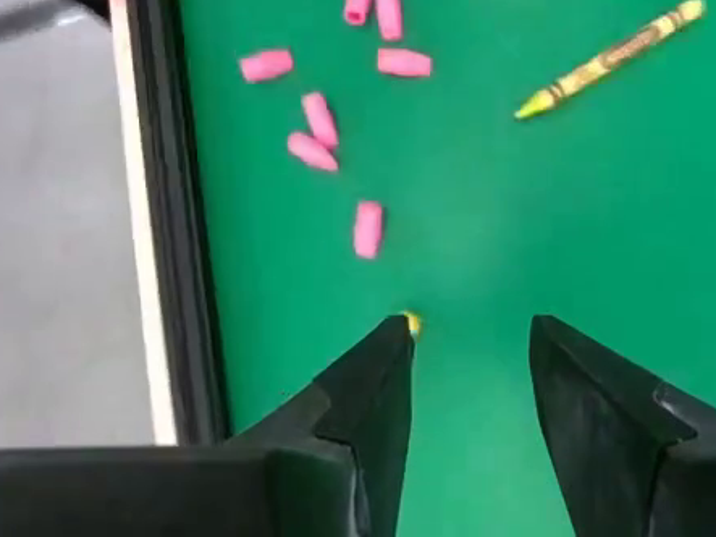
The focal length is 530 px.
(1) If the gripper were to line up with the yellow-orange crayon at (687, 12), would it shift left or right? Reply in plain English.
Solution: Relative to the end effector, the yellow-orange crayon at (687, 12) falls on the right.
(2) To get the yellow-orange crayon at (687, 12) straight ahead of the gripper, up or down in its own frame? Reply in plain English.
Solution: To aim directly at the yellow-orange crayon at (687, 12), the end effector must shift, in its own frame, up.
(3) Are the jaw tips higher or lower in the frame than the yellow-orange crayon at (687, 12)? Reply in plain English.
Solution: In the frame, the jaw tips appear lower than the yellow-orange crayon at (687, 12).
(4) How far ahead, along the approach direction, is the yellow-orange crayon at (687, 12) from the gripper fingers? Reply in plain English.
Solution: Only counting the approach direction, the yellow-orange crayon at (687, 12) is forward of the fingertip plane by 15.9 centimetres.
